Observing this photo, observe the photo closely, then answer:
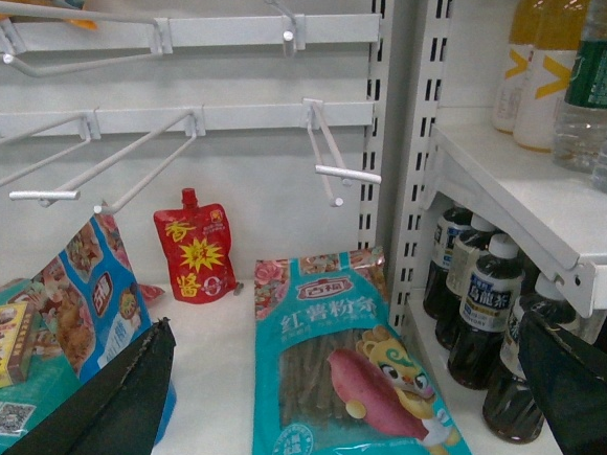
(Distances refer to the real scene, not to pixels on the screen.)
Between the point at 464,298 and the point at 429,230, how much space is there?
0.168 meters

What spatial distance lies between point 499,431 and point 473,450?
0.039m

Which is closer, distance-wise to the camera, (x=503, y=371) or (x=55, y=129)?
(x=503, y=371)

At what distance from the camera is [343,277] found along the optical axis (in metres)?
0.601

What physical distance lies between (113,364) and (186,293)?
0.557 m

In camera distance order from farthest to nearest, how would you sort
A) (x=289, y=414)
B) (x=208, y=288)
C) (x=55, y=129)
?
(x=208, y=288)
(x=55, y=129)
(x=289, y=414)

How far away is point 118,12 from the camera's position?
0.483 m

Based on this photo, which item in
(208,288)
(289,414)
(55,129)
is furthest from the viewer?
(208,288)

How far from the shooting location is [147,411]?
83 millimetres

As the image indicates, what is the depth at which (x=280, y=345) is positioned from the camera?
50.6 centimetres

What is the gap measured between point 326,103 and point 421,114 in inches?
5.46

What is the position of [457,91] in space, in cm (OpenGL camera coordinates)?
(20.5, 18.1, -56.1)

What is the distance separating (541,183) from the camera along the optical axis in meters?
0.383

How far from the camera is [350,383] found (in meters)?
0.422

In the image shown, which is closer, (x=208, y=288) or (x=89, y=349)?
(x=89, y=349)

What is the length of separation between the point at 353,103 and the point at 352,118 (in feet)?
0.065

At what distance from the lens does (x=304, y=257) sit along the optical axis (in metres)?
0.665

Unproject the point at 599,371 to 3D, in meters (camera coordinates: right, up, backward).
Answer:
(0.055, -0.027, -0.076)

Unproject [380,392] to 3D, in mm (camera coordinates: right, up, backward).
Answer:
(77, -167, -415)

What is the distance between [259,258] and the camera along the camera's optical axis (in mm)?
663

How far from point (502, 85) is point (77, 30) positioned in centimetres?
49.5

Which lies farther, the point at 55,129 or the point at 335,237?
the point at 335,237

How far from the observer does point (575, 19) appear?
403mm
